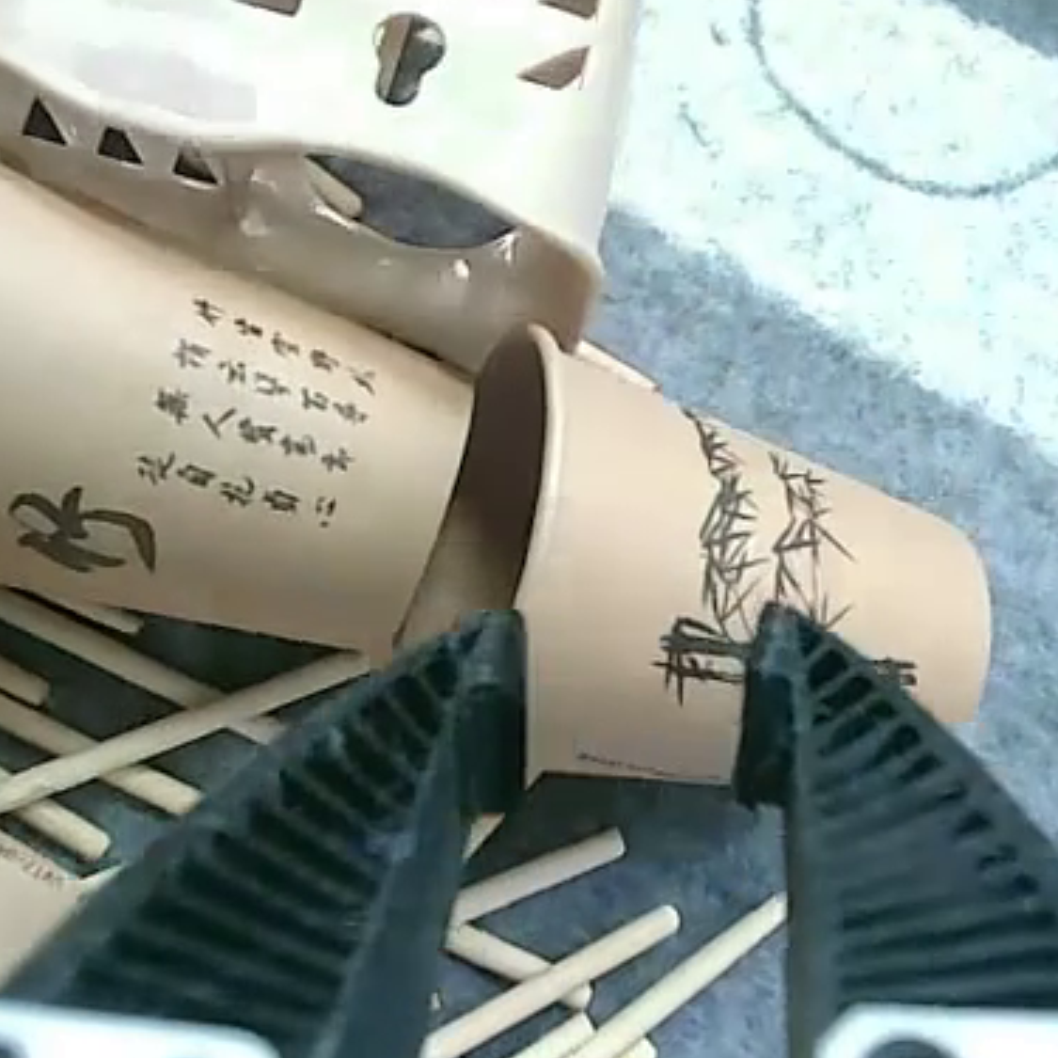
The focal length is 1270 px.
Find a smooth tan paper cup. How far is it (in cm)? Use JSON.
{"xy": [80, 413], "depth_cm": 19.0}
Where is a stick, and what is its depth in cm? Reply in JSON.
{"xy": [658, 926], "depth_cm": 23.7}
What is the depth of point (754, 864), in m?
0.25
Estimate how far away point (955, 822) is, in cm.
9.6
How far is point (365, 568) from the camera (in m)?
0.21
